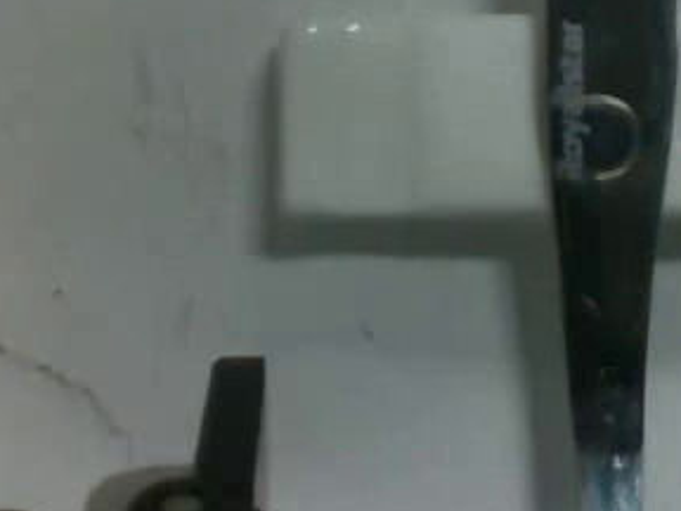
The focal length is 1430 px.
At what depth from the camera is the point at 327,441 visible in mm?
224

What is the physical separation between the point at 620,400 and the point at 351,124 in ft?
0.181

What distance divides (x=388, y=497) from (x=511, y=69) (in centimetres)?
6.8

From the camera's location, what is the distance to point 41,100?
226 mm

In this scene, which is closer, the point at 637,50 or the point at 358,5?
the point at 637,50

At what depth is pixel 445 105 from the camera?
0.680ft

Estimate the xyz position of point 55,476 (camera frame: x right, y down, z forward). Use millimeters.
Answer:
(-44, 34, 225)

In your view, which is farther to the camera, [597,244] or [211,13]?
[211,13]

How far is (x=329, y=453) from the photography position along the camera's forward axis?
224 millimetres

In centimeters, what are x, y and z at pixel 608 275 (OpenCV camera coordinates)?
(3.8, 0.3, 20.4)

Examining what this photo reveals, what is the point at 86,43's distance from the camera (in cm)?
22.6

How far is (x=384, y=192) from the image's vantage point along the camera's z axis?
0.207 m

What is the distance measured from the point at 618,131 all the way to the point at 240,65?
0.061m

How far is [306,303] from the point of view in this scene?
0.224 m

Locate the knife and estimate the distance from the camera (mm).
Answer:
[611, 74], 201 mm

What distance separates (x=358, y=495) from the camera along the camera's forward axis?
0.733 ft
